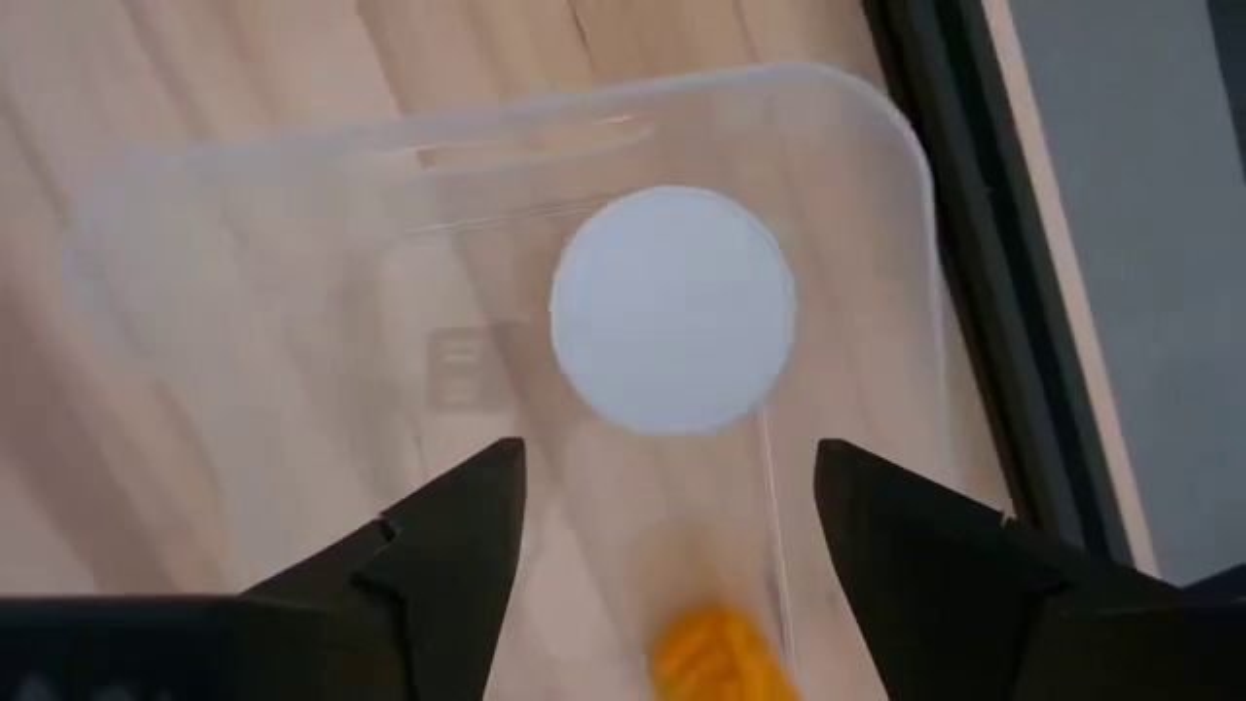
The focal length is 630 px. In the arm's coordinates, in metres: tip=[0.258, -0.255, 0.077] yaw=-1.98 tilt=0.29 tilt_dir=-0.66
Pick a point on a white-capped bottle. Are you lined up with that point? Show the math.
White-capped bottle: pixel (670, 308)
Where the gripper would land: (669, 445)
Offset right in the picture ≈ -0.001 m
Offset up in the picture ≈ 0.027 m
Picture right, in the arm's axes = (cos(yaw), sin(yaw)) = (cos(-1.98), sin(-1.98)) = (-0.398, -0.917)
Picture up, in the arm's axes = (-sin(yaw), cos(yaw)) = (0.917, -0.398)
Move = offset right × picture right + offset up × picture up = -0.001 × (-0.398, -0.917) + 0.027 × (0.917, -0.398) = (0.025, -0.010) m
Goal = tip + move = (0.258, -0.255) + (0.025, -0.010) = (0.283, -0.265) m
Length of the move = √(0.025² + (-0.010)²) = 0.027 m
Lined up (within 0.02 m)? 0.027 ≥ 0.02, so no
